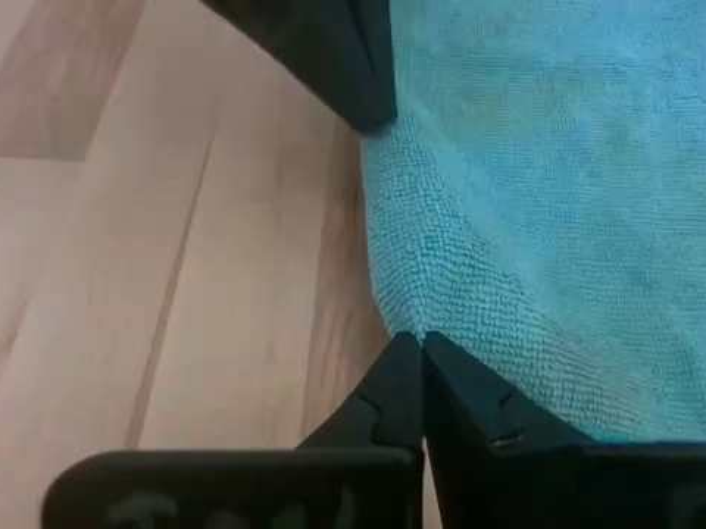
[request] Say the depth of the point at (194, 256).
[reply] about 6.1 in
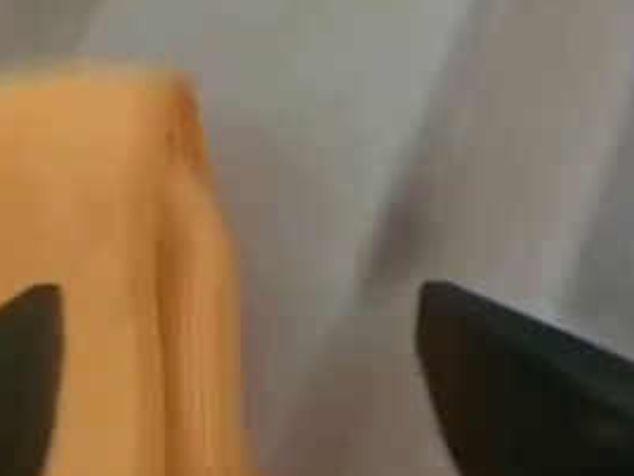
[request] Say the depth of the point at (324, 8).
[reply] about 7.7 in
